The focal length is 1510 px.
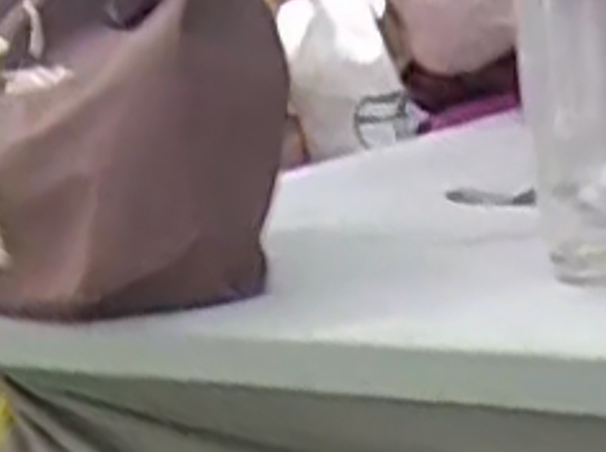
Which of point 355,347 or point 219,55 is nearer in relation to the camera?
point 355,347

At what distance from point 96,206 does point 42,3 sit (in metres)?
0.215

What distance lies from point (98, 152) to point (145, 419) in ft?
0.964

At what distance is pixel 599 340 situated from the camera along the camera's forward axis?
2.008 feet

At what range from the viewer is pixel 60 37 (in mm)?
845

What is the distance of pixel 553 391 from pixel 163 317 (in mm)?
201

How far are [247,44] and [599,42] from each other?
7.17 inches

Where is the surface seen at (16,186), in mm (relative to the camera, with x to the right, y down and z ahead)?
(-133, -18, 709)

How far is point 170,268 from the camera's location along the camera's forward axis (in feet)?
2.294

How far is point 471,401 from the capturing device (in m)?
0.633

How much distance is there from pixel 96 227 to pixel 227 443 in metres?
0.269

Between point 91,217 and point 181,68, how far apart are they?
0.097 metres

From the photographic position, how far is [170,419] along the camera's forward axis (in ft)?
3.020

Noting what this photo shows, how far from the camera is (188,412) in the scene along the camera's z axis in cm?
91.4

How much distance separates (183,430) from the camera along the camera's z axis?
0.918 m

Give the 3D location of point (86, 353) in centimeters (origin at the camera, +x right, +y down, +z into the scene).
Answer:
(-10.6, 6.2, 74.5)

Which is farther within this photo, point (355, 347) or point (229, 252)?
point (229, 252)

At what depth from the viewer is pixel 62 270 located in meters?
0.701

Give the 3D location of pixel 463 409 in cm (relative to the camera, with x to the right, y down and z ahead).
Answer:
(6.8, 7.8, 64.1)

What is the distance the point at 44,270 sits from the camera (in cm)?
71.1
